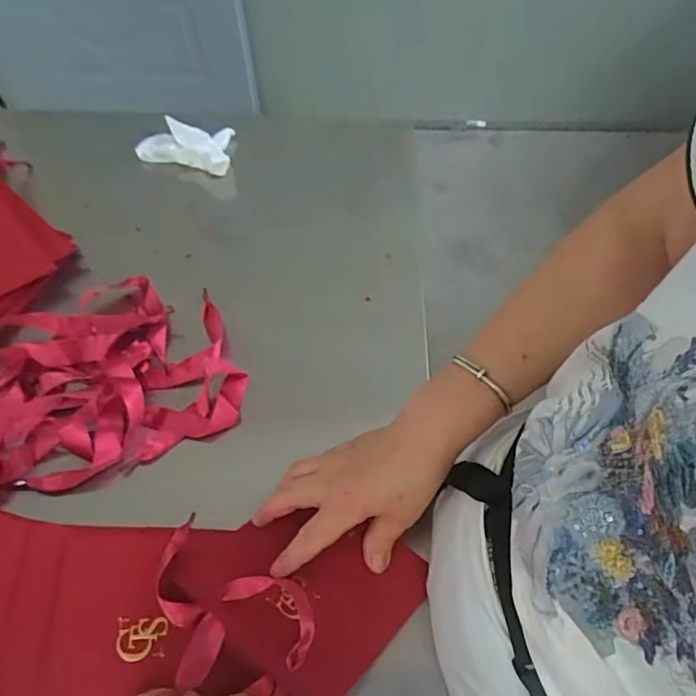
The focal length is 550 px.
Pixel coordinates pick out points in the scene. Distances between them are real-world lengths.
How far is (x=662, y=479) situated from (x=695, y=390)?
0.036 metres

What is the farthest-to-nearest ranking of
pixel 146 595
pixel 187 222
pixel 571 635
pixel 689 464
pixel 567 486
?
pixel 187 222, pixel 146 595, pixel 567 486, pixel 571 635, pixel 689 464

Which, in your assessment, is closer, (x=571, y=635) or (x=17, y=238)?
(x=571, y=635)

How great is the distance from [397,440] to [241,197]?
42.0 centimetres

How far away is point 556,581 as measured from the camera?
23.4cm

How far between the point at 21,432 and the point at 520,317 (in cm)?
40.4

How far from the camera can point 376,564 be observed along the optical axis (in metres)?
0.387

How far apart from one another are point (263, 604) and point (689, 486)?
288mm

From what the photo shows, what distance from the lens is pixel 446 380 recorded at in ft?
1.226

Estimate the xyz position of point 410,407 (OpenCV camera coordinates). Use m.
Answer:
(0.045, 0.046, 0.382)

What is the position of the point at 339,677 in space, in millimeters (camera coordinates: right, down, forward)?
(-6, 223, 336)

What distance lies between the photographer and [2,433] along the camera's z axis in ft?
1.528

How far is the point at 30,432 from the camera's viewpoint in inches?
18.15

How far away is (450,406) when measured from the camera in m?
0.362

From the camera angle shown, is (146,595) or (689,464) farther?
(146,595)

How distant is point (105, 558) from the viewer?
1.199 feet

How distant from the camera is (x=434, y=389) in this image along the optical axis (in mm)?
376

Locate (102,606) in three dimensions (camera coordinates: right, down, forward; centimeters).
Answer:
(-16.2, 17.4, 34.8)

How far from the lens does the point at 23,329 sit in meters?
0.540

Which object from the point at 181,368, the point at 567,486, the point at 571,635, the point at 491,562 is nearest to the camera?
the point at 571,635

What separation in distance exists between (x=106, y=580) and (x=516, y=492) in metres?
0.276

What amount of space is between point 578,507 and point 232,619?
0.235 meters

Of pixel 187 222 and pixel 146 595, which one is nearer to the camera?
pixel 146 595
